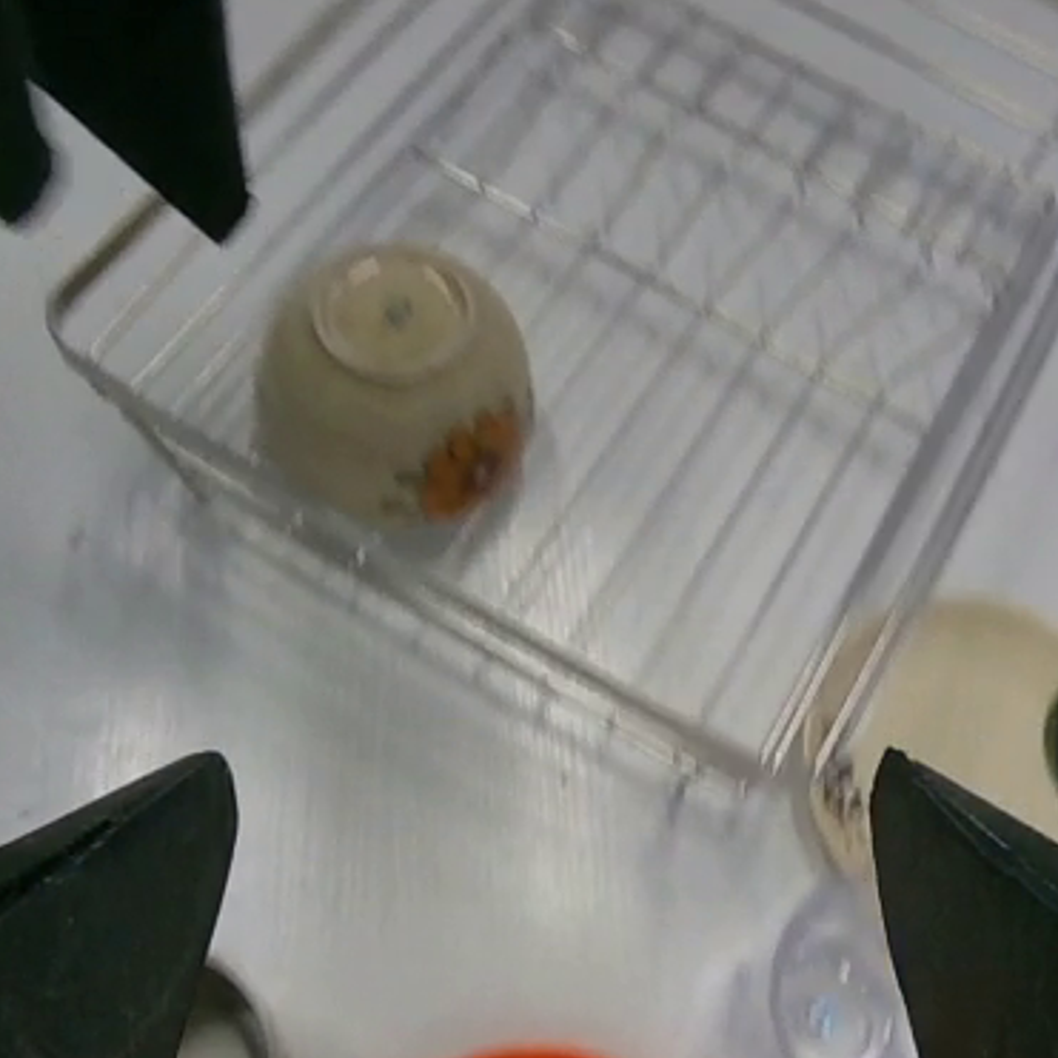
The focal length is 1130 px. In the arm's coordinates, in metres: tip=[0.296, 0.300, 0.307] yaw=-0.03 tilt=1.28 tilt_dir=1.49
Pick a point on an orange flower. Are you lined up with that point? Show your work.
Orange flower: at (480, 452)
Where the gripper would land, going straight down: (460, 995)
Offset right in the picture ≈ -0.004 m
Offset up in the picture ≈ 0.197 m
Picture right, in the arm's axes = (cos(yaw), sin(yaw)) = (cos(-0.03), sin(-0.03)) = (1.000, -0.030)
Picture up, in the arm's axes = (-sin(yaw), cos(yaw)) = (0.030, 1.000)
Move = offset right × picture right + offset up × picture up = -0.004 × (1.000, -0.030) + 0.197 × (0.030, 1.000) = (0.002, 0.197) m
New position = tip + move = (0.296, 0.300) + (0.002, 0.197) = (0.298, 0.497) m
Length of the move = √(0.002² + 0.197²) = 0.197 m
Lined up (within 0.02 m)? 0.197 ≥ 0.02, so no
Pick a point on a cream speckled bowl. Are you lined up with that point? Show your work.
Cream speckled bowl: at (397, 380)
Where the gripper would land, going straight down: (460, 995)
Offset right in the picture ≈ -0.036 m
Offset up in the picture ≈ 0.207 m
Picture right, in the arm's axes = (cos(yaw), sin(yaw)) = (cos(-0.03), sin(-0.03)) = (1.000, -0.030)
Picture up, in the arm's axes = (-sin(yaw), cos(yaw)) = (0.030, 1.000)
Move = offset right × picture right + offset up × picture up = -0.036 × (1.000, -0.030) + 0.207 × (0.030, 1.000) = (-0.030, 0.208) m
New position = tip + move = (0.296, 0.300) + (-0.030, 0.208) = (0.266, 0.508) m
Length of the move = √((-0.030)² + 0.208²) = 0.210 m
Lined up (within 0.02 m)? 0.210 ≥ 0.02, so no
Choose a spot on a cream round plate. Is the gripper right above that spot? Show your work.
Cream round plate: at (993, 694)
Where the gripper would land, going straight down: (460, 995)
Offset right in the picture ≈ 0.224 m
Offset up in the picture ≈ 0.129 m
Picture right, in the arm's axes = (cos(yaw), sin(yaw)) = (cos(-0.03), sin(-0.03)) = (1.000, -0.030)
Picture up, in the arm's axes = (-sin(yaw), cos(yaw)) = (0.030, 1.000)
Move = offset right × picture right + offset up × picture up = 0.224 × (1.000, -0.030) + 0.129 × (0.030, 1.000) = (0.228, 0.122) m
New position = tip + move = (0.296, 0.300) + (0.228, 0.122) = (0.524, 0.422) m
Length of the move = √(0.228² + 0.122²) = 0.259 m
Lined up (within 0.02 m)? 0.259 ≥ 0.02, so no
